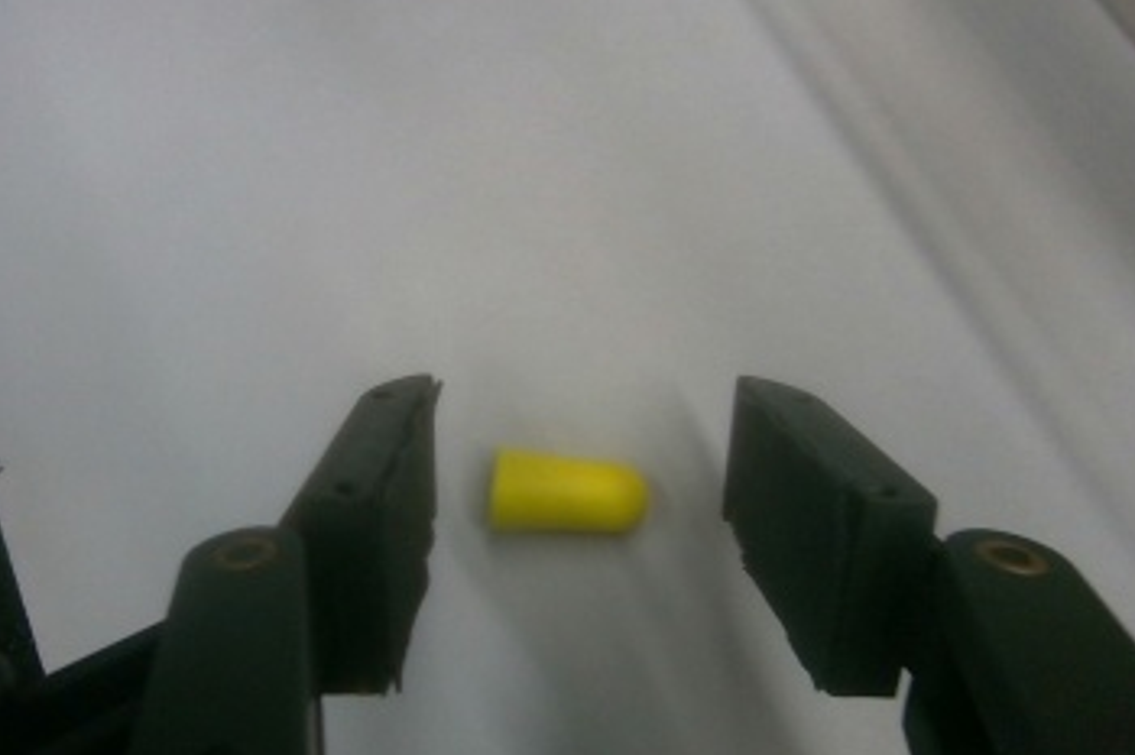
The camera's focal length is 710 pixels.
Tell me the width of the small yellow foam plug in the real world. A rough figure will do.
Answer: Probably around 12 mm.
I need the length of the small yellow foam plug. A rough figure will do.
Answer: My estimate is 26 mm.
